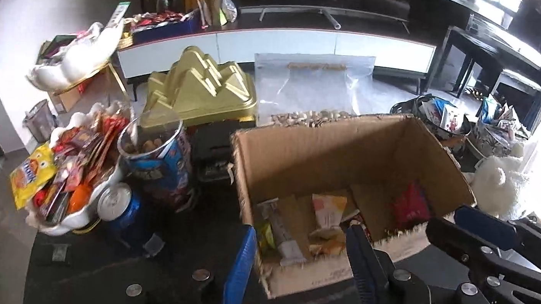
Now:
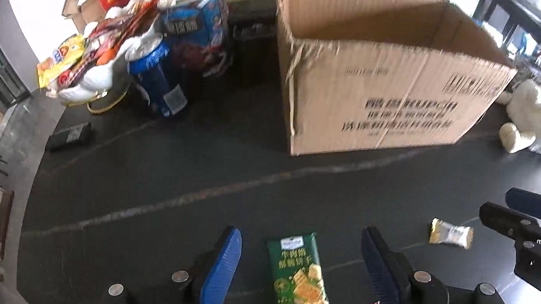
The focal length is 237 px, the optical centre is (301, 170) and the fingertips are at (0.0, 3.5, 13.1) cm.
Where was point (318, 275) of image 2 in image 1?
out of view
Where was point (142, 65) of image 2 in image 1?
[117, 224]
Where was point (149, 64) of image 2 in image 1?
[123, 224]
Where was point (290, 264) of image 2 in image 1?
out of view
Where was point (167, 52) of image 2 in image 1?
[138, 206]
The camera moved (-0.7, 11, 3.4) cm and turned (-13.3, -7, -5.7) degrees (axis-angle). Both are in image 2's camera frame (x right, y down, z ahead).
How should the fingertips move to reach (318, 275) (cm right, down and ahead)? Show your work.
In image 1: out of view, so can't triangulate
Depth ~ 20.2 cm
Right of the camera ~ 1.6 cm
Down from the camera ~ 9.7 cm
From the fingertips = (right, down, depth) - fingertips = (1.6, 9.7, 20.2) - (0.0, 3.5, 13.1) = (1.6, 6.2, 7.1) cm
Between the fingers? no
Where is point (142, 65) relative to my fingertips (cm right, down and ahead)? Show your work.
In image 1: (117, 224)
Lens distortion: too large to triangulate
Depth ~ 20.4 cm
Right of the camera ~ -18.0 cm
Down from the camera ~ -11.9 cm
From the fingertips = (right, down, depth) - fingertips = (-18.0, -11.9, 20.4) - (0.0, 3.5, 13.1) = (-18.0, -15.4, 7.3) cm
Between the fingers? no
